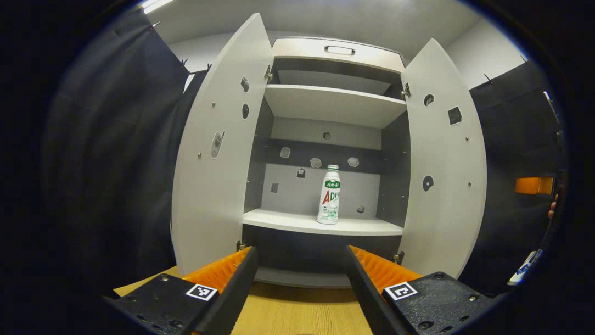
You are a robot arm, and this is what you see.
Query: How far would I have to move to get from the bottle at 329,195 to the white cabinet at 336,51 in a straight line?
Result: 59.4 cm
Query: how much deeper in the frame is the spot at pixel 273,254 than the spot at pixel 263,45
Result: 23.2 cm
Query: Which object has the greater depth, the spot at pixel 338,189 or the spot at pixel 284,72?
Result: the spot at pixel 284,72
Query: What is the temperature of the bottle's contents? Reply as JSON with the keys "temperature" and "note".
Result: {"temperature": null, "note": "I can't tell the temperature from a photo."}
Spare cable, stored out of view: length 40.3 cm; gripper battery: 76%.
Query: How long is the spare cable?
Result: The spare cable is 40.3 cm long.
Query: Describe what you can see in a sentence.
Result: My two gripper fingers with orange parts are in front of an open white cabinet, which has a white bottle standing on one of its shelves and dark curtains on either side.
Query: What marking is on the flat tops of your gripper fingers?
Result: Each one has a square black-and-white tag on it.
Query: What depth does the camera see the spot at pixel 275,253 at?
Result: 64.5 cm
